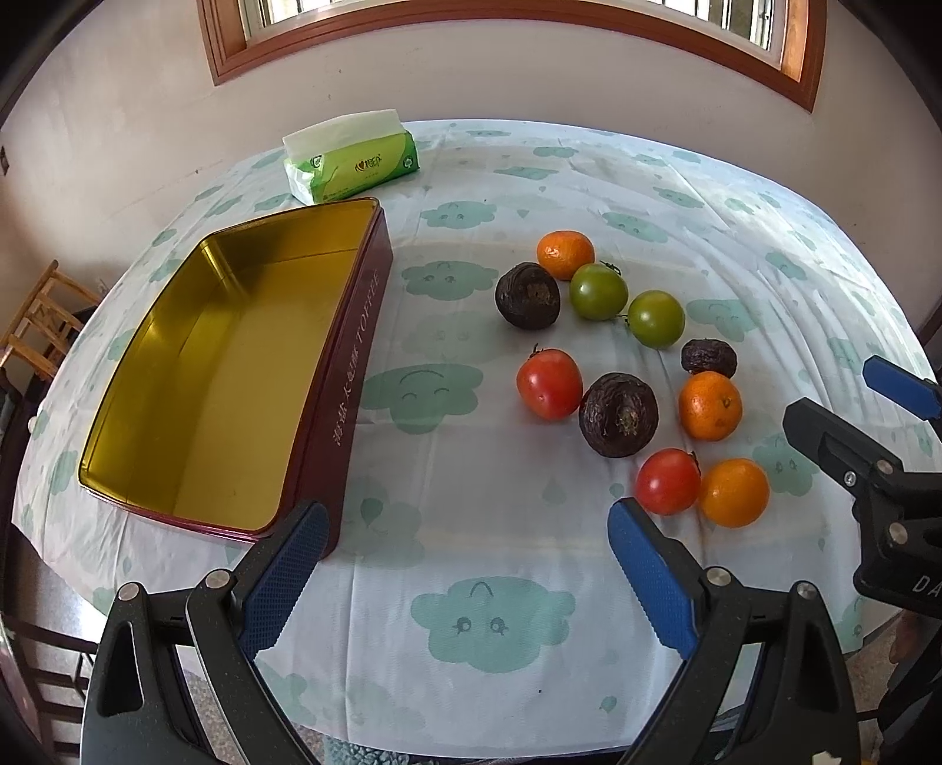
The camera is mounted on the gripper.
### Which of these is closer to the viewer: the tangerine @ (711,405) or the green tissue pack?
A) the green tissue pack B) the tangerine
B

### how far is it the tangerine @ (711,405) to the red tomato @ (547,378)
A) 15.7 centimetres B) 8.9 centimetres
B

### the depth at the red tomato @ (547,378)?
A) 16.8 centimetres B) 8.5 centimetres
A

